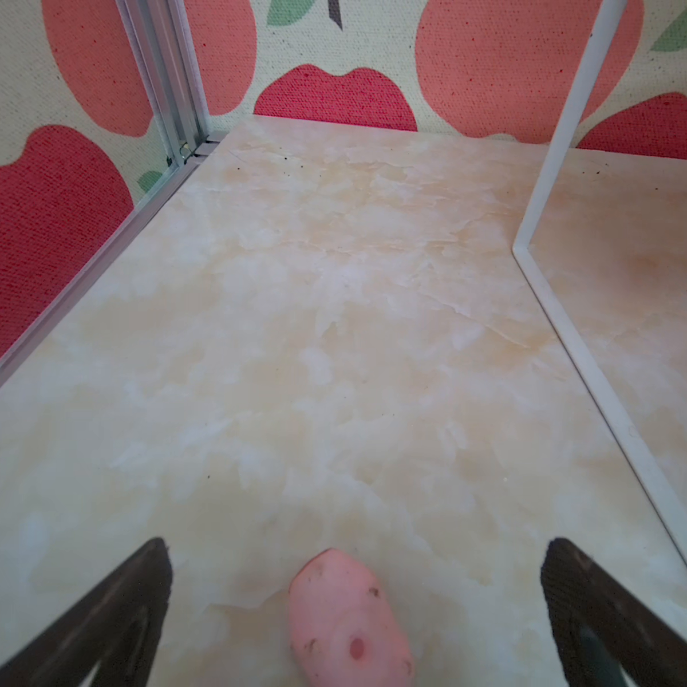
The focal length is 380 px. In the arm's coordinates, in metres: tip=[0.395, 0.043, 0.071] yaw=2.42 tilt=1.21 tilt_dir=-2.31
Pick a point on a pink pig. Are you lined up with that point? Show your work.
Pink pig: at (346, 624)
Going straight down, the gripper lands at: (357, 589)
Error right in the image ≈ -0.003 m
Error up in the image ≈ -0.009 m
Image right, in the arm's axes = (cos(yaw), sin(yaw)) = (cos(2.42), sin(2.42)) = (-0.751, 0.661)
Image up, in the arm's axes = (-sin(yaw), cos(yaw)) = (-0.661, -0.751)
Move = error right × image right + error up × image up = -0.003 × (-0.751, 0.661) + (-0.009) × (-0.661, -0.751) = (0.008, 0.005) m
Goal = tip + move = (0.395, 0.043) + (0.008, 0.005) = (0.403, 0.048) m
Distance to move = √(0.008² + 0.005²) = 0.009 m
Lined up (within 0.02 m)? 0.009 < 0.02, so yes
